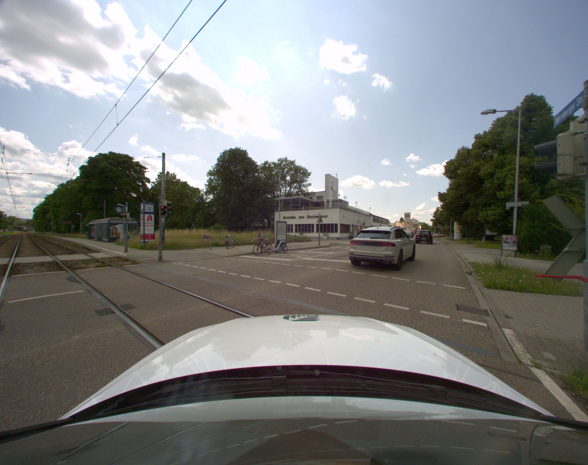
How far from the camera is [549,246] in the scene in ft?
37.1

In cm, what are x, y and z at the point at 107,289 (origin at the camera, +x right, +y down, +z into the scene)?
(-507, 153, 586)

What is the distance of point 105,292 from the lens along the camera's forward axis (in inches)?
219

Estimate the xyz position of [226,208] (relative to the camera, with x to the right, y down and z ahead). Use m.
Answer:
(-15.06, -4.76, 46.09)

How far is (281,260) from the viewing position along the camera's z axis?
11.8 meters

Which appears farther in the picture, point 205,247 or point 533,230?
point 205,247

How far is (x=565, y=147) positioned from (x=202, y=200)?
67680mm

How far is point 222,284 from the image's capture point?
6.40 meters

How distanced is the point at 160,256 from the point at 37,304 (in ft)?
24.4

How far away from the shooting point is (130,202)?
165 feet

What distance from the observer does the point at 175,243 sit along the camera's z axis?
17.5 metres

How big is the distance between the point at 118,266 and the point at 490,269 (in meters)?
15.2

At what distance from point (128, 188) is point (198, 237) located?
41.5 meters

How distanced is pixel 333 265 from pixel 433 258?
6.18m

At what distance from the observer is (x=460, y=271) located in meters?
8.51

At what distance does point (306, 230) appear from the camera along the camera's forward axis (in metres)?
38.5

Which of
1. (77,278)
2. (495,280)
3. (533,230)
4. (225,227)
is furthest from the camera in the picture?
(225,227)

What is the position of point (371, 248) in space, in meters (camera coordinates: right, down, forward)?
(2.70, 0.63, 8.13)

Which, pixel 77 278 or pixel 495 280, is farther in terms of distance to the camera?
pixel 77 278

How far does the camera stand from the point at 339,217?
116ft

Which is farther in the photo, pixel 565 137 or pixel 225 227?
pixel 225 227

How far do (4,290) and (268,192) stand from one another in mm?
38380

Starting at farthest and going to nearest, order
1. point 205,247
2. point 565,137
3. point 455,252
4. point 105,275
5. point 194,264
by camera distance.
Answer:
point 205,247, point 455,252, point 194,264, point 105,275, point 565,137
